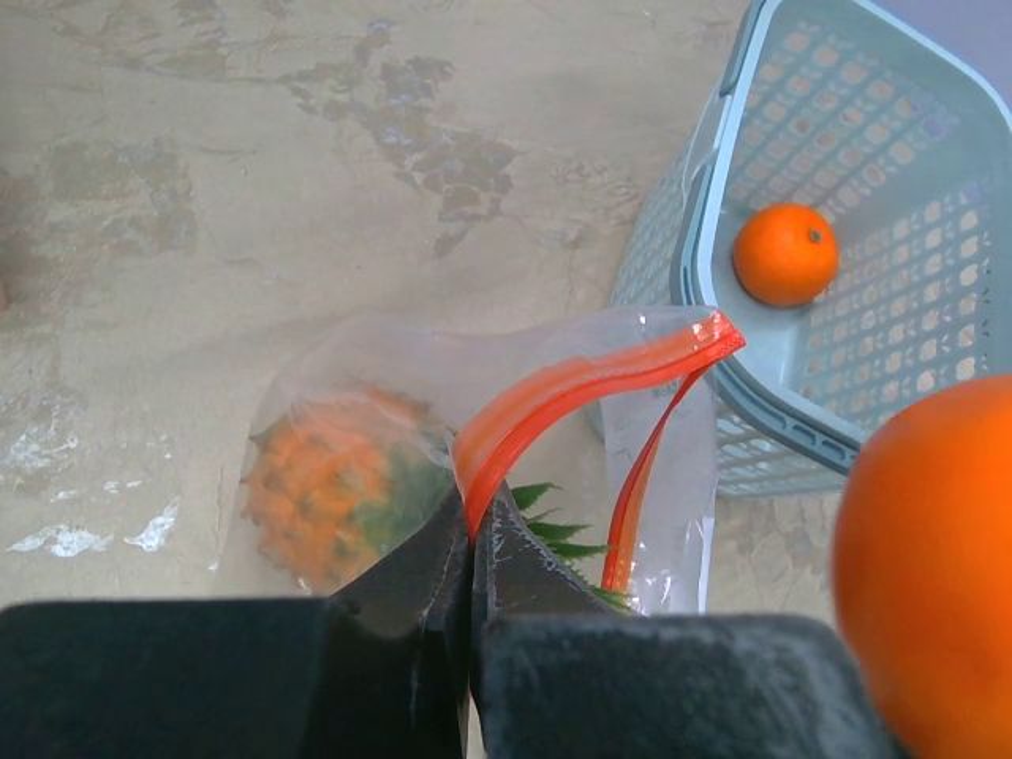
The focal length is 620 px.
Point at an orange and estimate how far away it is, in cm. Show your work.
Position in the image: (785, 256)
Edge pixels: (785, 204), (785, 305)
Size in pixels = 305 − 204 = 101 px
True size ≈ 7.5 cm
Distance from the camera = focal length × true size ÷ size in pixels = 620 × 7.5 ÷ 101 = 46.0 cm
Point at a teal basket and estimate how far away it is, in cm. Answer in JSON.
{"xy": [842, 114], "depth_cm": 41.5}
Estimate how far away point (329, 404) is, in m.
0.354
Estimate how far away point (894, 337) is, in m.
0.394
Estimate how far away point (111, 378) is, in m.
0.330
